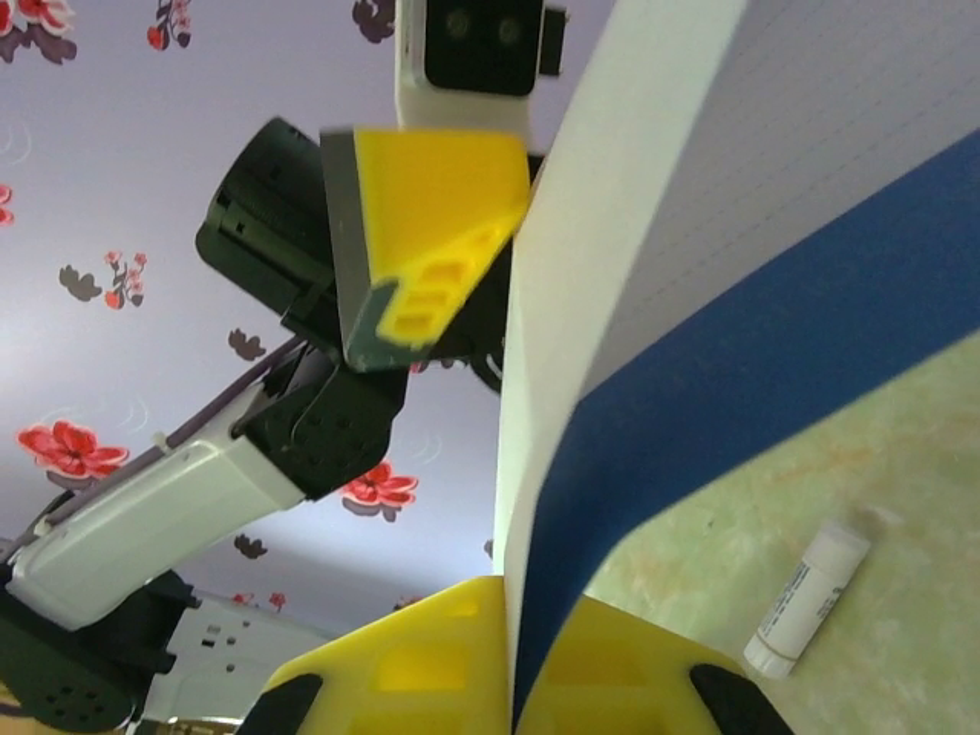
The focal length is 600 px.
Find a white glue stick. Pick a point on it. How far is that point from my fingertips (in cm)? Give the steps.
Where the fingertips would meet: pixel (505, 602), depth ≈ 9.3 cm
White glue stick: pixel (832, 559), depth ≈ 33.1 cm
Ahead = object depth - fingertip depth = 33.1 - 9.3 = 23.8 cm
Right of the fingertips ≈ 18.7 cm
Down from the fingertips ≈ 7.0 cm
Distance = √(ahead² + right² + down²) = √(23.8² + 18.7² + 7.0²) = 31.1 cm
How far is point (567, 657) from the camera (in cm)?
7.1
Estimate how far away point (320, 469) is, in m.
0.292
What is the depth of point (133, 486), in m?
0.310
